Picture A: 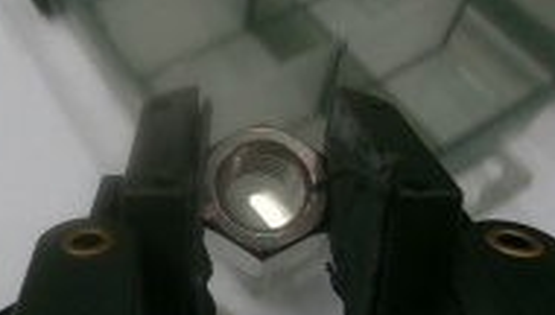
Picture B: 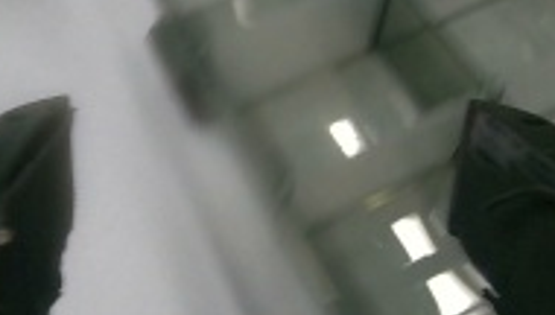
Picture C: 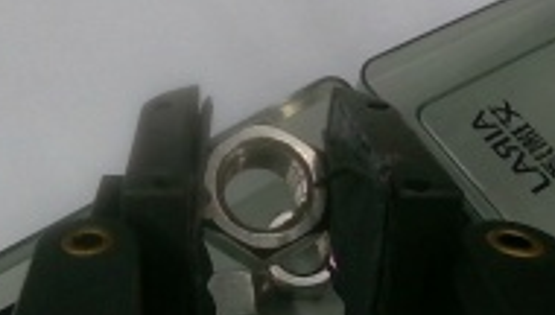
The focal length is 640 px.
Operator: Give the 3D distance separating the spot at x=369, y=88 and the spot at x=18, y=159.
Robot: About 10.9 cm.
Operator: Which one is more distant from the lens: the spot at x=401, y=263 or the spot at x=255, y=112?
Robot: The spot at x=255, y=112.
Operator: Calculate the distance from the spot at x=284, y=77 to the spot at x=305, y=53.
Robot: About 1.1 cm.
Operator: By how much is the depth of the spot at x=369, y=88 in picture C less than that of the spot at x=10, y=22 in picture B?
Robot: 3.6 cm.
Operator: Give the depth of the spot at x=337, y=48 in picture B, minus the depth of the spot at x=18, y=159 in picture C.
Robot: 2.8 cm.
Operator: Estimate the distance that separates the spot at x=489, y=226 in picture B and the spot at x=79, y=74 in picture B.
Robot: About 16.7 cm.
